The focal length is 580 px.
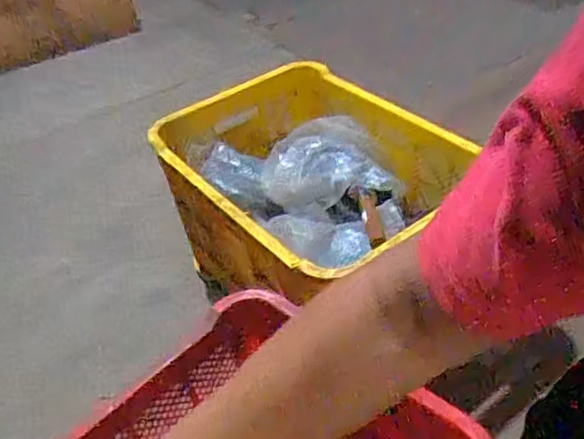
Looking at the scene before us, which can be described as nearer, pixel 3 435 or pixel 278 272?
pixel 278 272

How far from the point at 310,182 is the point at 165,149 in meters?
0.254

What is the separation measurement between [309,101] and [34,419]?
2.695ft

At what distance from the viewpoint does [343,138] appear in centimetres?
104.6

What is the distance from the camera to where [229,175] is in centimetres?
107.8

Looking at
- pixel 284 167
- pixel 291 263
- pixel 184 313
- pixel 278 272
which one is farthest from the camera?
pixel 184 313

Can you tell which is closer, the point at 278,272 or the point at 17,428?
the point at 278,272

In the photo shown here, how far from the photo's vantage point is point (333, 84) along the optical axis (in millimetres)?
1200

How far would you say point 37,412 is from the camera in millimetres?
1099

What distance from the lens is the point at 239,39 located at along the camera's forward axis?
3.964 feet

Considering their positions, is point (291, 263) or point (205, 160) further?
point (205, 160)

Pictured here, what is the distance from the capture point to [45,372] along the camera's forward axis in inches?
41.90

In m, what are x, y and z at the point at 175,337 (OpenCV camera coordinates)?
(-0.226, 0.230, 1.148)

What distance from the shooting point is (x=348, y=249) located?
879mm

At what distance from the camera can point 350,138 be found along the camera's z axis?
3.427ft

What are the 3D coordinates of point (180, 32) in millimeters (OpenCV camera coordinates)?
(-199, -337, 1086)

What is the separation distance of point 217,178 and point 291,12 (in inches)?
13.08

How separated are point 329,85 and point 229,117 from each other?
21.5 cm

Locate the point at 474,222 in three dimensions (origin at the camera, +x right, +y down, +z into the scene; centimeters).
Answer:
(9.7, 0.1, 30.2)

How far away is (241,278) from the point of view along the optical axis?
1.022 m

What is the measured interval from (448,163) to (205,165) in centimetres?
44.1

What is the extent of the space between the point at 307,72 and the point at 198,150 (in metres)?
0.279

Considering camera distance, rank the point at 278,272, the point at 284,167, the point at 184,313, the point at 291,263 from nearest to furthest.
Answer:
1. the point at 291,263
2. the point at 278,272
3. the point at 284,167
4. the point at 184,313
